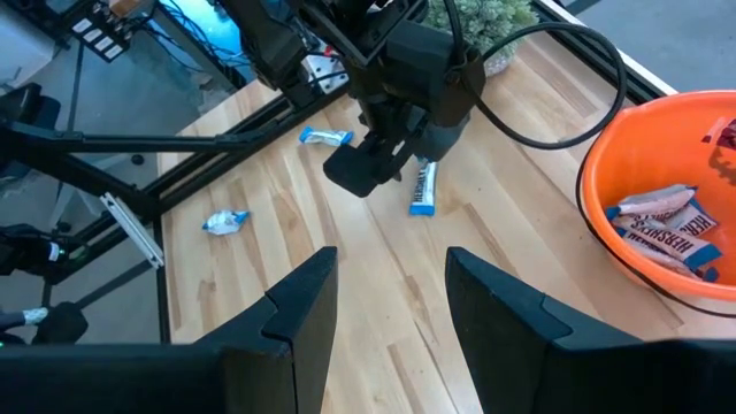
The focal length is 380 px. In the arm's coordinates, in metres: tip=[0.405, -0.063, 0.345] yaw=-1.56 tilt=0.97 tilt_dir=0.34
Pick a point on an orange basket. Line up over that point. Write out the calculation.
Orange basket: at (665, 145)
Going straight down, the gripper lands at: (520, 380)
Offset right in the image ~ 0.171 m
Offset up in the image ~ 0.181 m
Image right, in the arm's axes = (cos(yaw), sin(yaw)) = (cos(-1.56), sin(-1.56)) = (0.011, -1.000)
Image up, in the arm's axes = (-sin(yaw), cos(yaw)) = (1.000, 0.011)
Move = offset right * image right + offset up * image up = 0.171 * (0.011, -1.000) + 0.181 * (1.000, 0.011) = (0.183, -0.169) m
New position = tip + move = (0.405, -0.063) + (0.183, -0.169) = (0.588, -0.232) m
Length of the move = sqrt(0.183**2 + (-0.169)**2) = 0.249 m
Lined up to begin with (within 0.02 m)? 0.249 >= 0.02, so no
